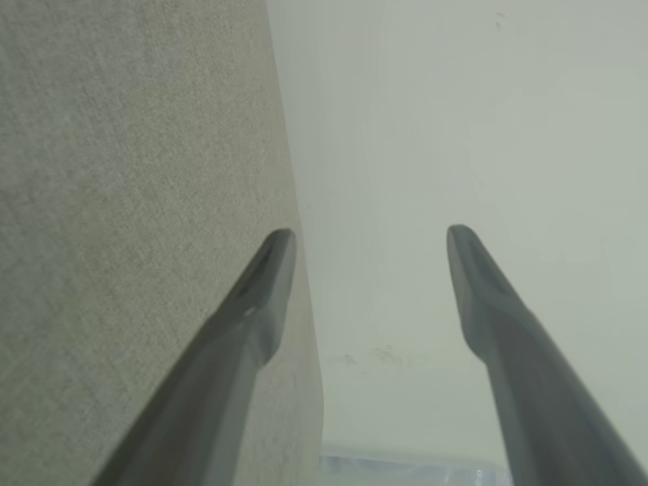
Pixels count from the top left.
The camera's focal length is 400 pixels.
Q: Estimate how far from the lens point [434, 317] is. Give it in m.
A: 0.843m.
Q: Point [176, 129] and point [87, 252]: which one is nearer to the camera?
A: Point [87, 252].
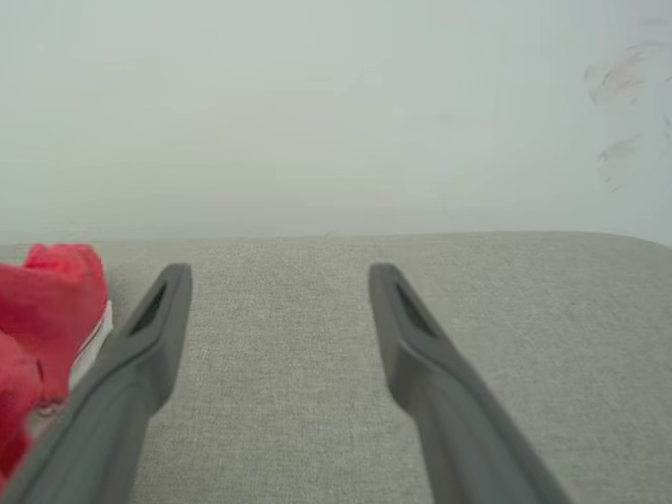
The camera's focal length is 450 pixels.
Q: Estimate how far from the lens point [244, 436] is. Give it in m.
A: 0.232m.
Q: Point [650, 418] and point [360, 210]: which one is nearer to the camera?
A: Point [650, 418].
